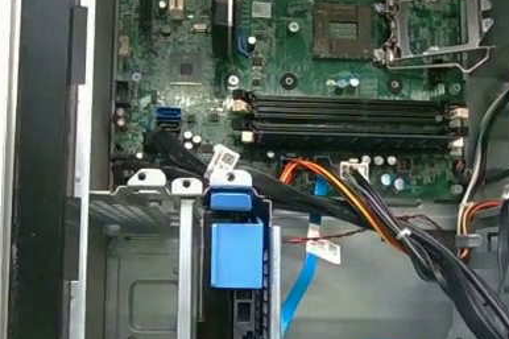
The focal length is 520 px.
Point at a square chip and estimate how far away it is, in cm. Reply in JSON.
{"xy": [342, 25], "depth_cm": 36.8}
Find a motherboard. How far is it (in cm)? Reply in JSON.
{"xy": [260, 19], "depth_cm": 36.7}
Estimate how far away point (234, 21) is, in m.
0.310
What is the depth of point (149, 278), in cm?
36.5
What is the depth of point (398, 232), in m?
0.302
